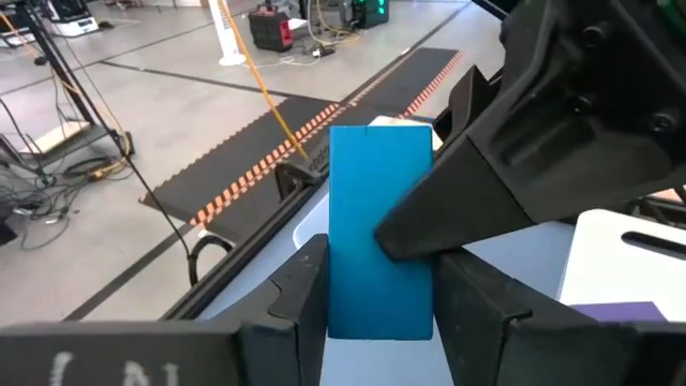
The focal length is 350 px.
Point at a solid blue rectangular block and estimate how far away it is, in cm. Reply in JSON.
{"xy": [379, 161], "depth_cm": 9.9}
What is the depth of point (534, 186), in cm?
8.6
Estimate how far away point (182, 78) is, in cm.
331.5
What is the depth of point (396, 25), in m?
4.021
